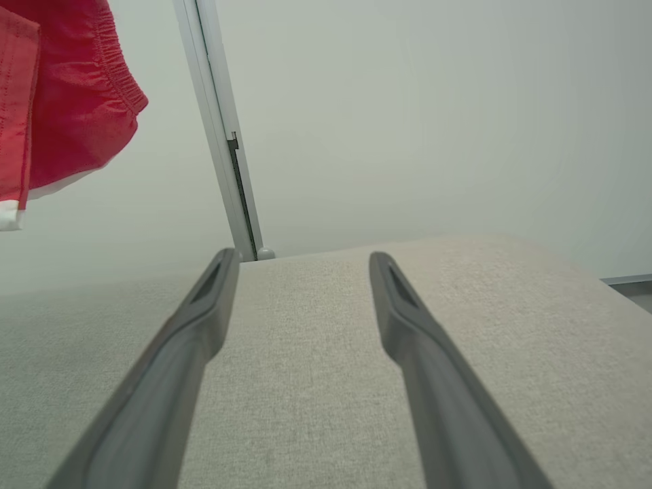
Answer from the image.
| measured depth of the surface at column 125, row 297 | 39.3 cm. |
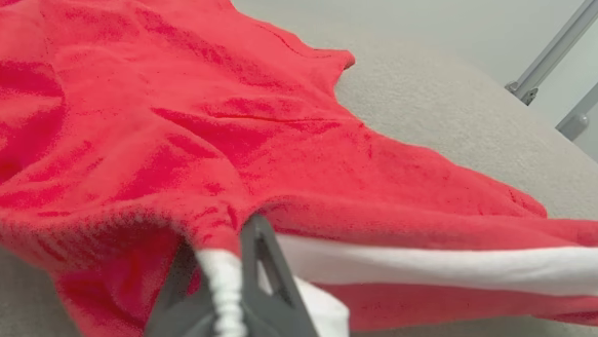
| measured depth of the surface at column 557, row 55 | 127.9 cm. |
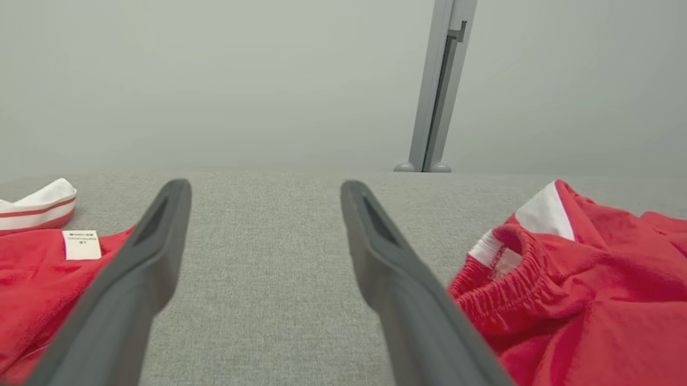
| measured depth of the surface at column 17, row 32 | 57.4 cm. |
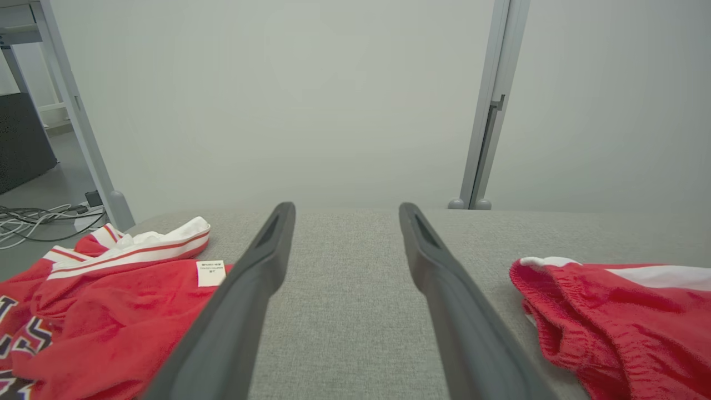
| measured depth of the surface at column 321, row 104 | 63.0 cm. |
